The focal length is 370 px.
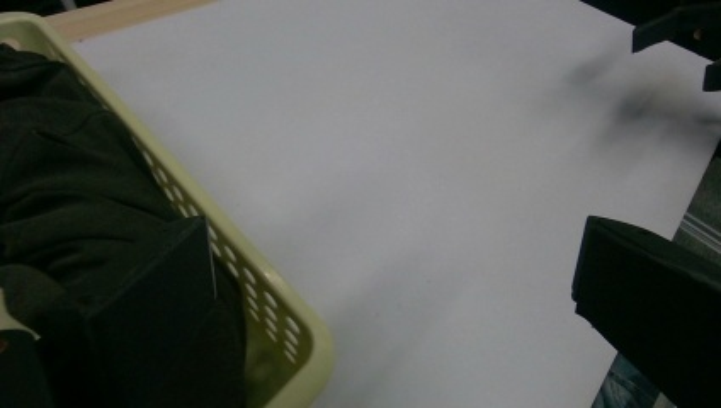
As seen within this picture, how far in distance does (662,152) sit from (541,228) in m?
0.19

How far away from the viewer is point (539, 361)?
0.774 ft

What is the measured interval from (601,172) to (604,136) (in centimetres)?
5.7

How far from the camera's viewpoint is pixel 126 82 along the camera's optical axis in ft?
1.11

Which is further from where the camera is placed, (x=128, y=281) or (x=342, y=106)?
(x=342, y=106)

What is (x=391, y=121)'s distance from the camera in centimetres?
35.2

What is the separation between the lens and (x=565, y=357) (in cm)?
24.0

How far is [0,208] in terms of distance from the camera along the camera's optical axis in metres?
0.18

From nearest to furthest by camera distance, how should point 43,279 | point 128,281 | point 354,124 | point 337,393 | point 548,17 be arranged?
point 128,281 → point 43,279 → point 337,393 → point 354,124 → point 548,17

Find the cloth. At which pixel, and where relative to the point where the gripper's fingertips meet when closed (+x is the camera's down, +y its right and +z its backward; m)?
[77, 187], offset (-0.015, -0.144, -0.060)

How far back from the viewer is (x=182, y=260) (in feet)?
0.25

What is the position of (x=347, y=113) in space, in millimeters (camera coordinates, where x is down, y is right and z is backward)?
(-87, -12, -351)

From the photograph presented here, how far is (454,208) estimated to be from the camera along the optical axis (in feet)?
0.99

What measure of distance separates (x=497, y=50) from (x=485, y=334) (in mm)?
357

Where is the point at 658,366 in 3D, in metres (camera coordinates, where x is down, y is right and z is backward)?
(0.030, 0.056, -0.069)

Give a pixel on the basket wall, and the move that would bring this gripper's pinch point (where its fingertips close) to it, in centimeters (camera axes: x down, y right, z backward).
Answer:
[272,315], offset (4.5, -5.1, -6.2)

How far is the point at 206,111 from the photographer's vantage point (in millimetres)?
330

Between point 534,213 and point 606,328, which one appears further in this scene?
point 534,213

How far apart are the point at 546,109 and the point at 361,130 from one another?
0.21 metres
